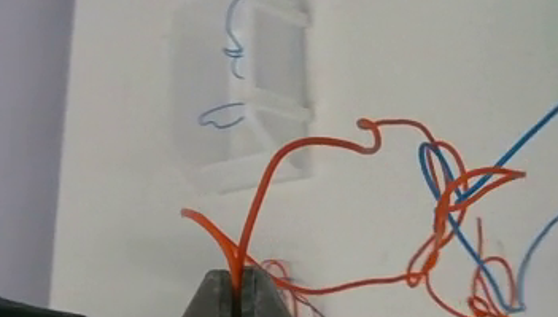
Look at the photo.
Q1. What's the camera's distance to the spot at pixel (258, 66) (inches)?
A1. From where the picture was taken, the spot at pixel (258, 66) is about 22.6 in away.

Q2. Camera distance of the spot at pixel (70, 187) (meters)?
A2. The spot at pixel (70, 187) lies at roughly 0.882 m from the camera.

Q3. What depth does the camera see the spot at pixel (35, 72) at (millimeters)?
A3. Along the camera's viewing axis, the spot at pixel (35, 72) is 954 mm out.

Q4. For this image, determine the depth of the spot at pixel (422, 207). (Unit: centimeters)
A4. The spot at pixel (422, 207) appears at a camera distance of 52.9 cm.

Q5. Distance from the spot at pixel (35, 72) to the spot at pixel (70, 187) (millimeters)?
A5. The direct distance between the spot at pixel (70, 187) and the spot at pixel (35, 72) works out to 187 mm.

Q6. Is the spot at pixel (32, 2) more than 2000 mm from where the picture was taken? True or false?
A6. False.

